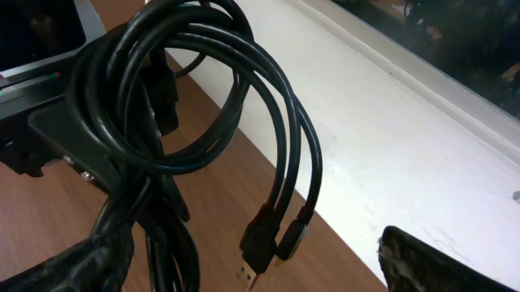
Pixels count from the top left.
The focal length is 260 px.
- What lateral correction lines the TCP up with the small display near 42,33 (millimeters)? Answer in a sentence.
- Taken left-right from the claw, the small display near 42,33 is located 92mm to the left.
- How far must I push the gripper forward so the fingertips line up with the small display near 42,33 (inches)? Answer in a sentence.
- The remaining forward travel before the fingers are even with the small display near 42,33 is 1.9in.
